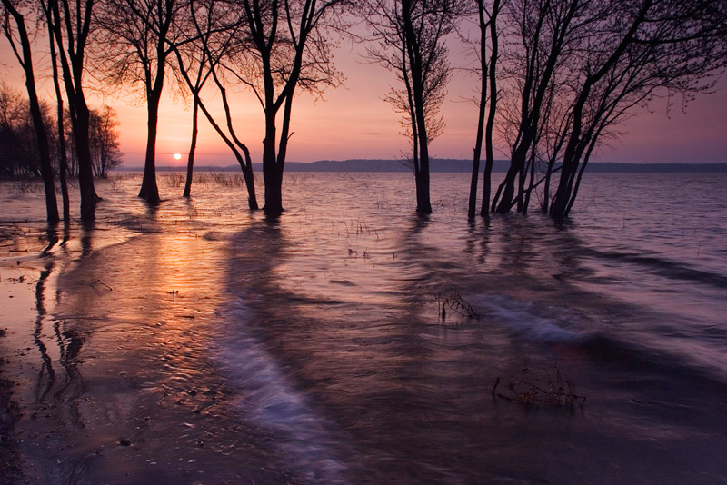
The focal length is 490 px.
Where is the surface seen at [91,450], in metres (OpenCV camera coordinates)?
(-1.82, 1.39, 3.27)

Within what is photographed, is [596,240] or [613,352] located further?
[596,240]

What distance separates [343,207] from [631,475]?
2822 centimetres

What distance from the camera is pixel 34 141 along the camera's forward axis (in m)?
60.3

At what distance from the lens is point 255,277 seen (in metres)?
9.45

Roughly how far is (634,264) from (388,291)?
24.3ft

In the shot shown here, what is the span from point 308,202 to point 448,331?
28.6 meters

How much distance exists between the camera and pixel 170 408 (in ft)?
13.0

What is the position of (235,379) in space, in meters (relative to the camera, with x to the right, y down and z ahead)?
(-1.22, 1.31, 4.68)

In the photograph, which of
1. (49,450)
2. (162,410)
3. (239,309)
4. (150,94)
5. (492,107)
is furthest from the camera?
(150,94)

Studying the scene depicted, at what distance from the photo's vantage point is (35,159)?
6512 centimetres

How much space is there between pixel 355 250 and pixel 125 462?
10.1 metres

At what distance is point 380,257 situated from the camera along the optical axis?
12.0 metres

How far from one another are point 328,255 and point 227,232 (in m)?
5.69

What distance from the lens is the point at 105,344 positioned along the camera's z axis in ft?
17.6

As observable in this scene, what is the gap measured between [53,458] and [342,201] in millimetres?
34931

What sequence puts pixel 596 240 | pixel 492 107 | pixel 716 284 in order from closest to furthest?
pixel 716 284 < pixel 596 240 < pixel 492 107

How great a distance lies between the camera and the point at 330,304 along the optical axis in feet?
24.5

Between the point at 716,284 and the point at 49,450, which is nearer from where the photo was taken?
the point at 49,450

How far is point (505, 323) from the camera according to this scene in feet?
22.0

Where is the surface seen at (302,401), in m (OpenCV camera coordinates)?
(-0.53, 1.39, 4.27)

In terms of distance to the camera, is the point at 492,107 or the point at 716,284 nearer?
the point at 716,284

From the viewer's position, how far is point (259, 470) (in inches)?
124
